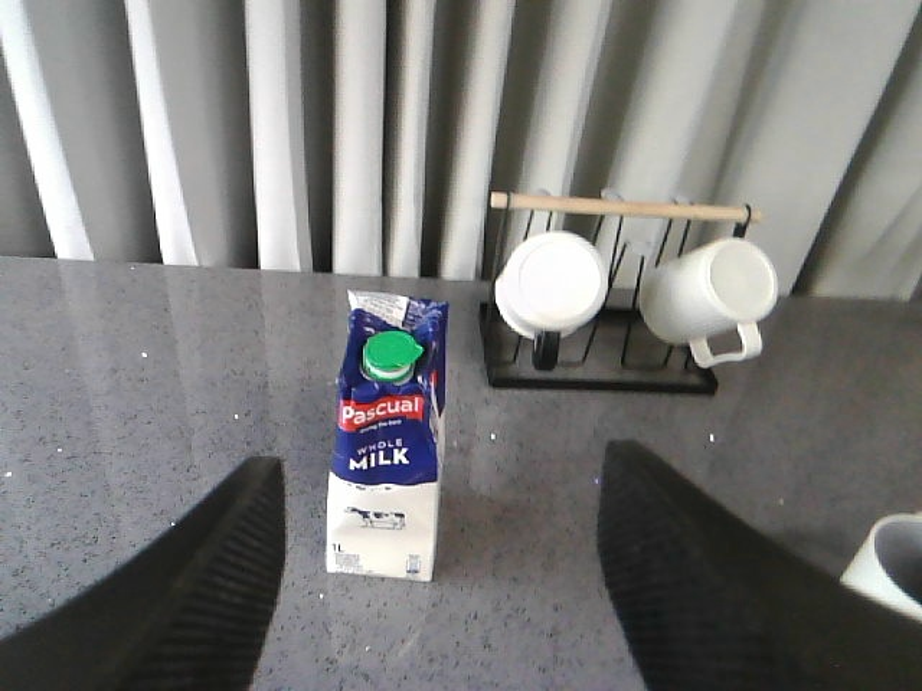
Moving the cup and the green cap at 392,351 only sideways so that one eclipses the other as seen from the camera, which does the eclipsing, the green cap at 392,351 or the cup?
the green cap
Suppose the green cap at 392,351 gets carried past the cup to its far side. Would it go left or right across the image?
right
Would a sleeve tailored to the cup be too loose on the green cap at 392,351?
yes
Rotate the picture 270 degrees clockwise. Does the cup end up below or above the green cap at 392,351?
above
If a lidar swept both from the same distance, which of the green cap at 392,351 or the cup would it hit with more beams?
the cup
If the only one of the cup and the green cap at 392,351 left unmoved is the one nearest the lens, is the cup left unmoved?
no
